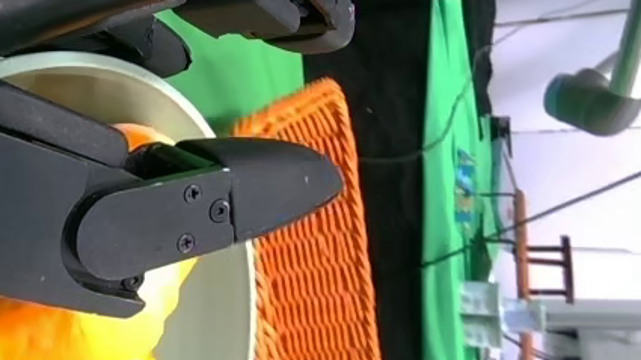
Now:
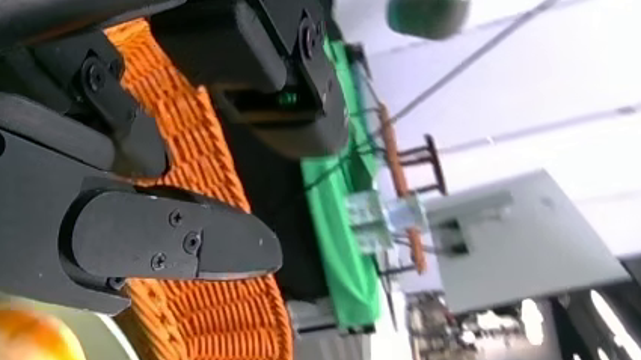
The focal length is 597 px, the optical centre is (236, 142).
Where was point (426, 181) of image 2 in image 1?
[552, 284]
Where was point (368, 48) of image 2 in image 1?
[515, 124]
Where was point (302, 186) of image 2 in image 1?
[419, 261]
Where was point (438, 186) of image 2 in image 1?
[565, 292]
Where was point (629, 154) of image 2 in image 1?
out of view
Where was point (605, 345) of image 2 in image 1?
out of view
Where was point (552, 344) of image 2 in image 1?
out of view
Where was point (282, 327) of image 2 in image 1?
out of view
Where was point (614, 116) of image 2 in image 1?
out of view
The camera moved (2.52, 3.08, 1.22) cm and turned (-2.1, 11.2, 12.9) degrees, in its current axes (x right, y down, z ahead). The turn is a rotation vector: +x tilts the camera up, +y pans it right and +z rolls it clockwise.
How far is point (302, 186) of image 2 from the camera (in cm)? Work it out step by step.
In image 1: (419, 261)
Lens distortion: small
With the camera's turn undone = (419, 261) rotated by (2.1, -11.2, -12.9) degrees = (316, 205)
Disparity in y = 205 - 186 = 19 px
Pixels from centre = 205 - 142 = 63 px
Depth = (focal length × move down - pixels from centre × move ahead) / disparity = (597 × 3.08 - 63 × 1.22) / 19 = (1838.76 - 76.86) / 19 = 1761.9 / 19 = 92.7 cm
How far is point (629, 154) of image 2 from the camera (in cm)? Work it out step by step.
In image 1: out of view, so can't triangulate
Estimated depth ≈ 186.1 cm
